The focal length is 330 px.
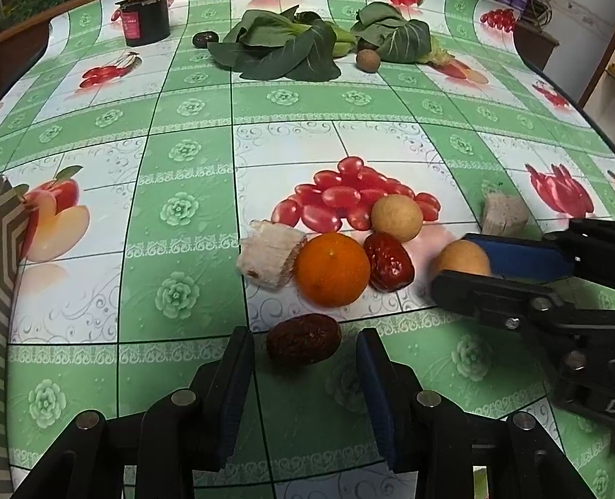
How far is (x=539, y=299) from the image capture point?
0.093 metres

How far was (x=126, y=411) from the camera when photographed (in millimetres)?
103

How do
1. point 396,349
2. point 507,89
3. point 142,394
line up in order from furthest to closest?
point 507,89 > point 396,349 > point 142,394

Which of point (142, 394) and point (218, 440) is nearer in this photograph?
point (218, 440)

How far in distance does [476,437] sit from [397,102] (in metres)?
0.246

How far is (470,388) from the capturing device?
122mm

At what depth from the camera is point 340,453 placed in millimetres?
105

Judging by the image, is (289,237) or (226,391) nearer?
(226,391)

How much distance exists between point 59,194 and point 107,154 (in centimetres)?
4.2

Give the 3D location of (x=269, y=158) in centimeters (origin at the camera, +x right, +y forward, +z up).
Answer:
(-2.2, 18.6, 5.3)

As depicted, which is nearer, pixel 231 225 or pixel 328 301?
pixel 328 301

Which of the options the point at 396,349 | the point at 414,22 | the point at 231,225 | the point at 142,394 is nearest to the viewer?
the point at 142,394

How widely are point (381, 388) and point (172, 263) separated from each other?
10.7cm

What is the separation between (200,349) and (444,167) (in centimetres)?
18.2

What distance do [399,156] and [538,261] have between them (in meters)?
0.110

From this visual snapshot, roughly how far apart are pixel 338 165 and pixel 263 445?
0.495 ft

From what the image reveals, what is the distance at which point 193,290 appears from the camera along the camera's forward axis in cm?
13.7

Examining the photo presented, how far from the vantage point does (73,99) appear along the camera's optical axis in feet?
0.734

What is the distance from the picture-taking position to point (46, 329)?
116 millimetres

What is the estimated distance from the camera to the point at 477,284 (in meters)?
0.112

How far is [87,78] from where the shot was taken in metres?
0.247

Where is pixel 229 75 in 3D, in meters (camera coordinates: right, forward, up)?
(-0.066, 0.246, 0.148)

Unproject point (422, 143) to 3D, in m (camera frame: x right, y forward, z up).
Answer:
(0.081, 0.213, 0.075)
